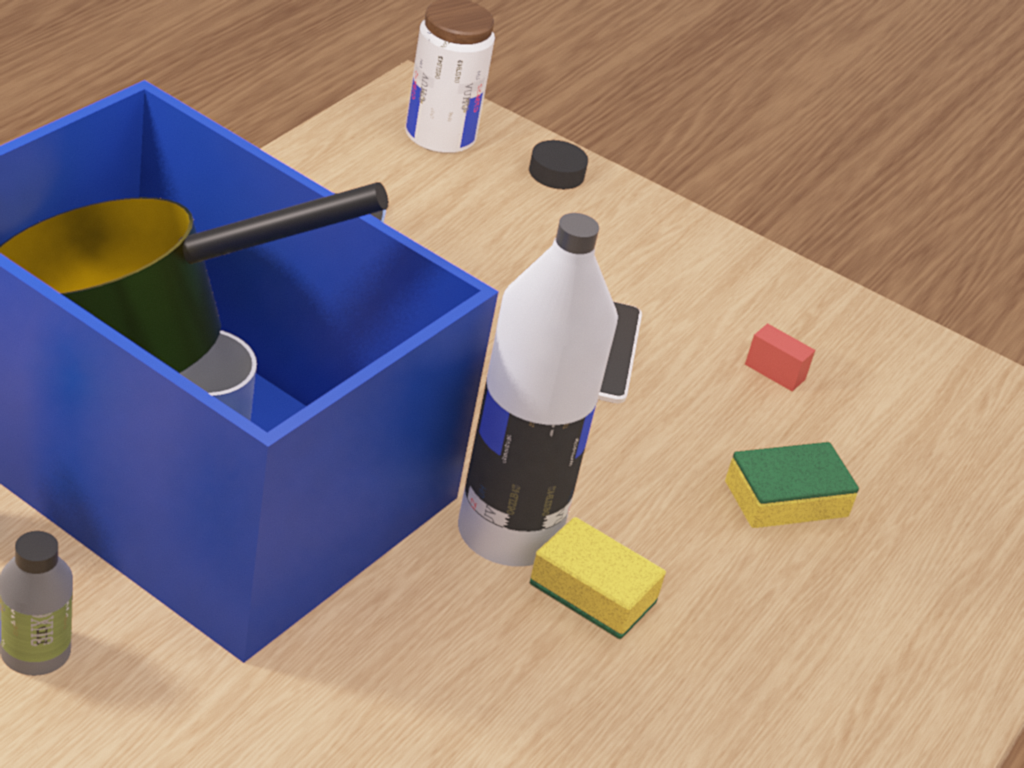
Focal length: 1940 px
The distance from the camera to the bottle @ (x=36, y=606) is 1.37 m.
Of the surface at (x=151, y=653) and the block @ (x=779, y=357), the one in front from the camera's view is the surface at (x=151, y=653).
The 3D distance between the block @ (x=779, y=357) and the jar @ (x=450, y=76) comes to 0.45 m.
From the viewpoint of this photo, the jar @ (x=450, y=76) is 1.96 m away.
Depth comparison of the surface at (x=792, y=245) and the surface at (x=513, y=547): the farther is the surface at (x=792, y=245).
